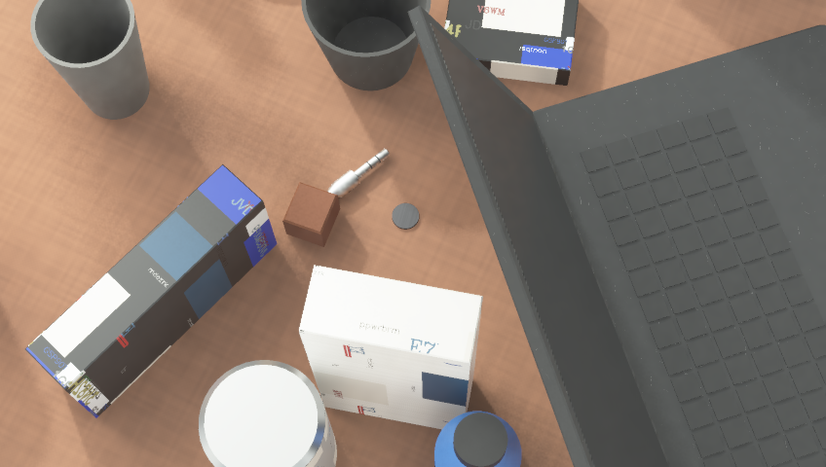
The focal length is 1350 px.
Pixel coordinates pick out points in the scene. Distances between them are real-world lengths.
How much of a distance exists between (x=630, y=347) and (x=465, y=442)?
0.19 meters

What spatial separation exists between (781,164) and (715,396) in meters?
0.17

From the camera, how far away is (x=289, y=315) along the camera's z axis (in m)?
0.92

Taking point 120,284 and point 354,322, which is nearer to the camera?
point 354,322

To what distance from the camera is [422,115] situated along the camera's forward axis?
0.97m

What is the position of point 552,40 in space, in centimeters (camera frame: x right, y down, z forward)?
(9.9, -13.7, 95.9)

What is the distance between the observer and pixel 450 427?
78.1 cm

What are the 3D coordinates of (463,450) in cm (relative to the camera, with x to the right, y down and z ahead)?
(2.8, 12.0, 74.2)

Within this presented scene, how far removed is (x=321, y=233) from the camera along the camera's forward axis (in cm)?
91.0

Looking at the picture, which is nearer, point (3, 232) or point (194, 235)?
point (194, 235)

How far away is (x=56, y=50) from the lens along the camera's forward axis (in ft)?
3.01

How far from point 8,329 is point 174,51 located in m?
0.23

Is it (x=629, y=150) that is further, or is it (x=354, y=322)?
(x=629, y=150)

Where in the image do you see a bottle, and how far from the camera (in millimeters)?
(477, 443), 744 millimeters

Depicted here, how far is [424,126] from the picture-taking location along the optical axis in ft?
3.17

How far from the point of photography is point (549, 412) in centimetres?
89.3

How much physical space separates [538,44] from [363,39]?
12.8cm

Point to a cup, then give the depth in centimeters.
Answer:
(365, 35), 98.6 centimeters

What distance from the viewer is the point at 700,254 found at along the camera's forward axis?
0.92 metres
